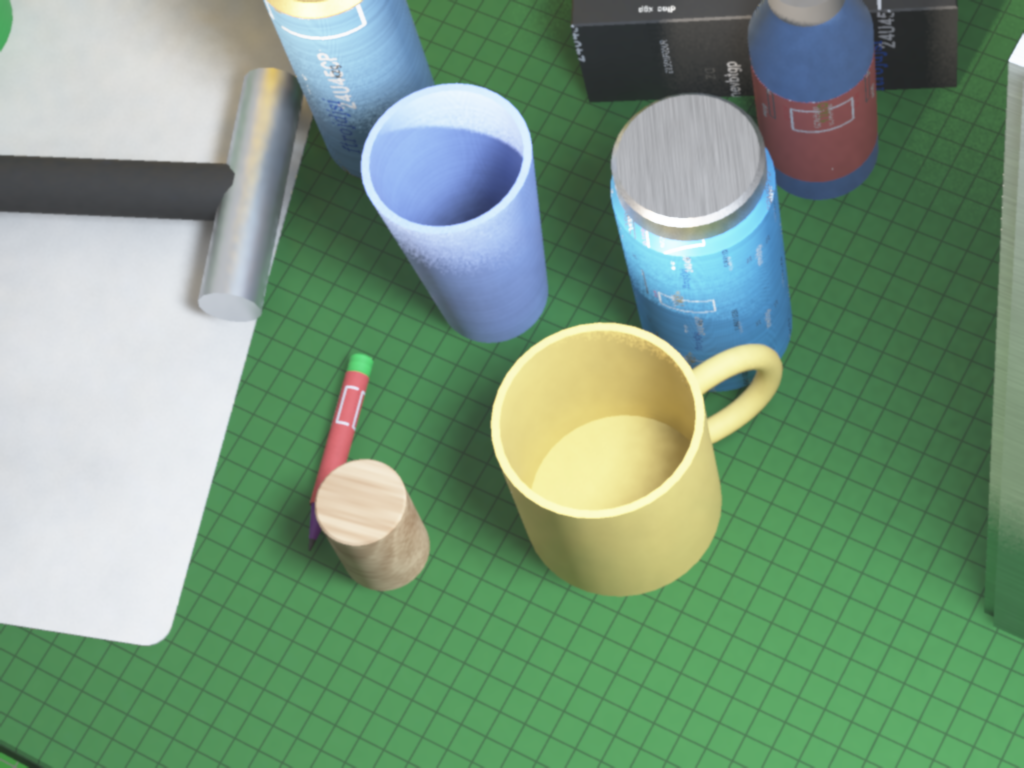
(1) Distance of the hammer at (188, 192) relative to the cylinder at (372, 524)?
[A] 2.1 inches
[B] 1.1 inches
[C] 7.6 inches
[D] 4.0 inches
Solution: C
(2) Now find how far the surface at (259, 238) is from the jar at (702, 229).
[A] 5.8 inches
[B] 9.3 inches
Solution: B
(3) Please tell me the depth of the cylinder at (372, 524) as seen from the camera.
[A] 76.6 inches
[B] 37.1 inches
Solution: B
